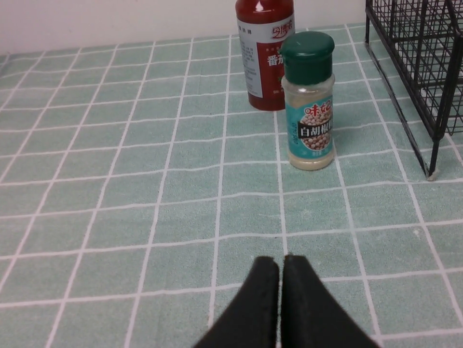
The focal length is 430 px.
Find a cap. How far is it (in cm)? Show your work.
Position in the image: (306, 51)
Edge pixels: (306, 31), (306, 85)
Span in the image = 85 - 31 = 54 px
Real span ≈ 4.0 cm
Distance from the camera = focal length * real span / span in the image = 430 * 4.0 / 54 = 31.9 cm
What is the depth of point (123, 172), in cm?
36.7
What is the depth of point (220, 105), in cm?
43.4
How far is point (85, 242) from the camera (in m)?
0.314
